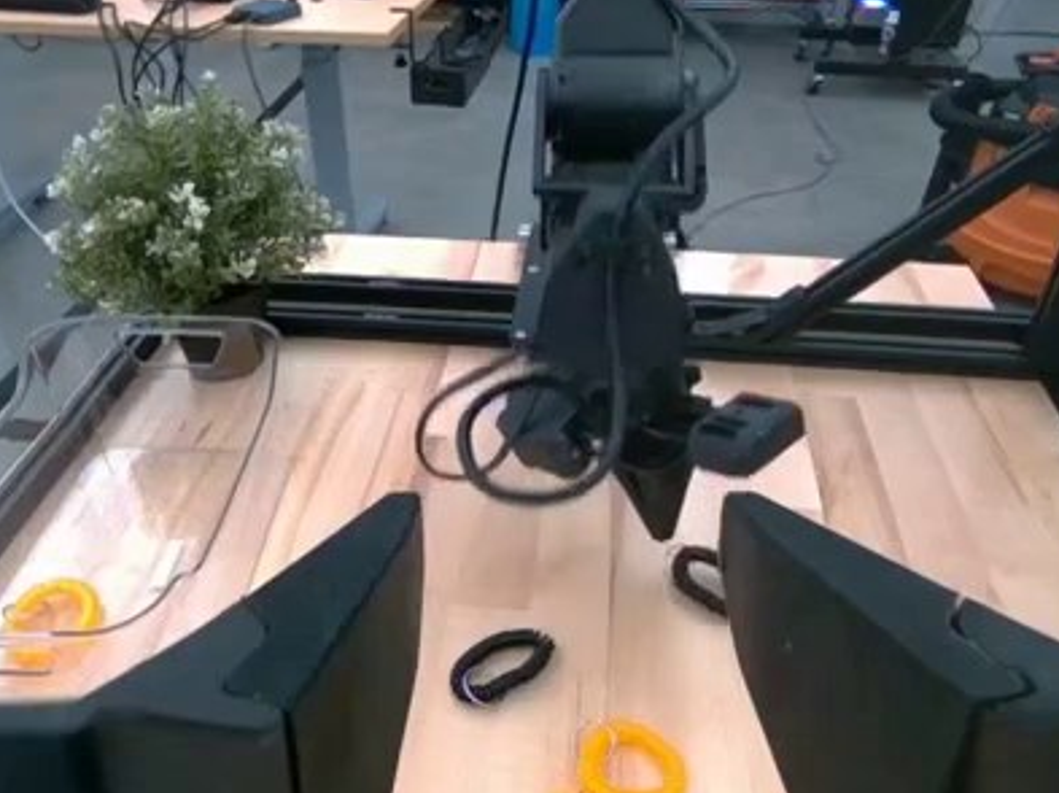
Measuring sideways from the potted plant, which edge of the frame, right or left, could a ruler reach only in the longest distance? Right.
If something struck the potted plant on its right as seen in the photo, would the potted plant move toward the edge or the middle of the frame? The edge.
